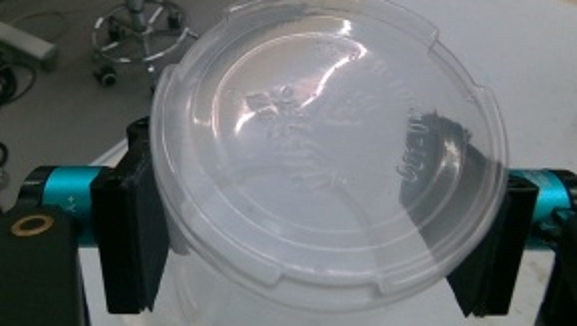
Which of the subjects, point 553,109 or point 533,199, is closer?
point 533,199

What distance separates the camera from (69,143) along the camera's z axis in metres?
1.271

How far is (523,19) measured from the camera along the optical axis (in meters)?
0.598

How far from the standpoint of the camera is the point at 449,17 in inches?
23.59

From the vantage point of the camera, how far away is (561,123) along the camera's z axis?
496mm

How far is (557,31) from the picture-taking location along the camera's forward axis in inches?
23.03

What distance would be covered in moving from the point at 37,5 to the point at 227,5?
2.579 feet

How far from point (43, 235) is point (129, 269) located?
20 mm

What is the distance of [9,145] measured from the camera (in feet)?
4.122

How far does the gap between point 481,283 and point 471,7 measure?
2.012ft

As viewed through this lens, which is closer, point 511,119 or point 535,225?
point 535,225

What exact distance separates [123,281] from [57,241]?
2.2cm

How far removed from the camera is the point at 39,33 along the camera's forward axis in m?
1.554

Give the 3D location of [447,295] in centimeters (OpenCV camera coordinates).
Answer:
(13.3, 11.1, 38.3)

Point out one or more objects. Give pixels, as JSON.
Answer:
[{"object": "clear lid", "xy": [331, 135]}]

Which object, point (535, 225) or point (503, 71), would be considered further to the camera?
point (503, 71)

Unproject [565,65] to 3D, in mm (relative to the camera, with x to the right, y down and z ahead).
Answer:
(336, -120, 548)

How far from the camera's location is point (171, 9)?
57.31 inches
